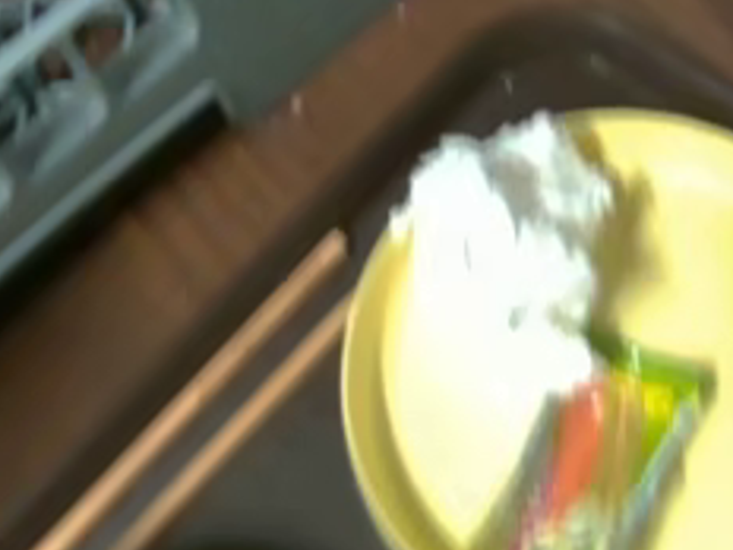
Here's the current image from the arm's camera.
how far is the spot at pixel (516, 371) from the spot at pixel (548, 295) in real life Just about 1.6 inches.
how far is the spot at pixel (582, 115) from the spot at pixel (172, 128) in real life Just about 5.9 inches.
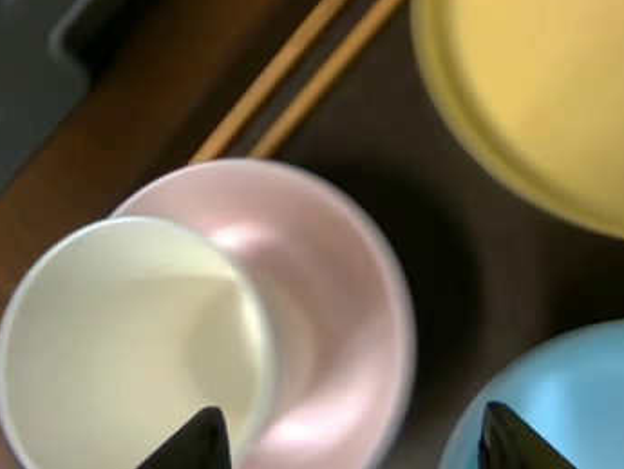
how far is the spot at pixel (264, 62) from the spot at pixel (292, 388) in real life Just about 5.3 inches.
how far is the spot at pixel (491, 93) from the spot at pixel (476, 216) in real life Just about 1.9 inches.
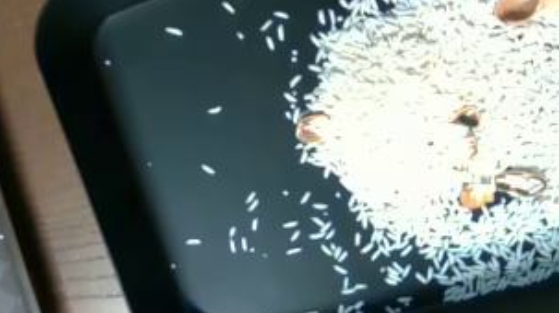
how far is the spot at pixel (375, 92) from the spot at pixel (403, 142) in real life Just about 0.9 inches.
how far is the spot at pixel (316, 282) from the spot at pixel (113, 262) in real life Just about 3.6 inches.
